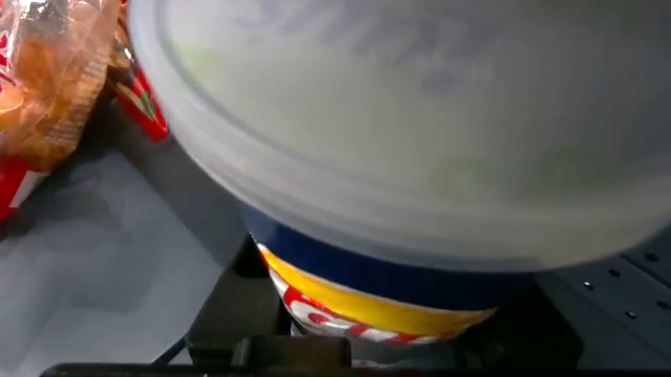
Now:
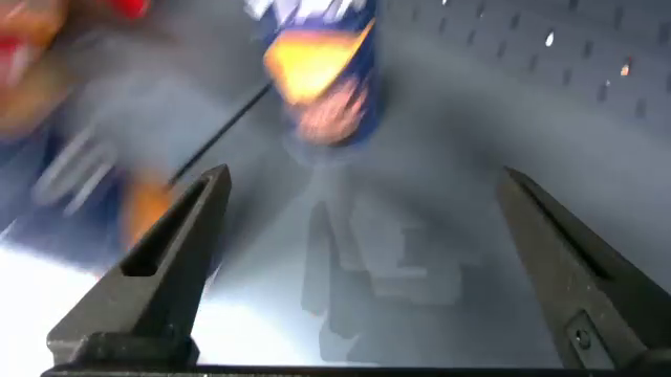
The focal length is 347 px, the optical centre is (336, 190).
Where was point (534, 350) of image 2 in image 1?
out of view
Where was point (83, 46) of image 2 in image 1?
[87, 170]
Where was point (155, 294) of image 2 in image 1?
on the gripper
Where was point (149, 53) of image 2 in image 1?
[153, 191]
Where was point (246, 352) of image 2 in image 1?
out of view
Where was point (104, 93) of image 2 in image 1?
[92, 236]
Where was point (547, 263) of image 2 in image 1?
on the gripper
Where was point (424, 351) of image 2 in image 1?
out of view
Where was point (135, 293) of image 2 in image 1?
on the gripper
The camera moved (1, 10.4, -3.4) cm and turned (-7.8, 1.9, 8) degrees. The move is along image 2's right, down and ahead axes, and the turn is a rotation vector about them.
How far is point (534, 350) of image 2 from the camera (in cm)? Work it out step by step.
In image 1: out of view, so can't triangulate
Estimated depth ≈ 18.3 cm
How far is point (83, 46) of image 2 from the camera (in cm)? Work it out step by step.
In image 1: (87, 170)
Lens distortion: small
Corrected for the turn = (87, 170) rotated by (7.8, -1.9, -8) degrees = (63, 158)
Disparity in y = 158 − 46 = 112 px
Pixels from centre = 158 − 190 = -32 px
Depth = (focal length × move down − pixels from centre × move ahead) / disparity = (347 × 10.4 − (-32) × (-3.4)) / 112 = (3608.8 − 108.8) / 112 = 3500 / 112 = 31.2 cm
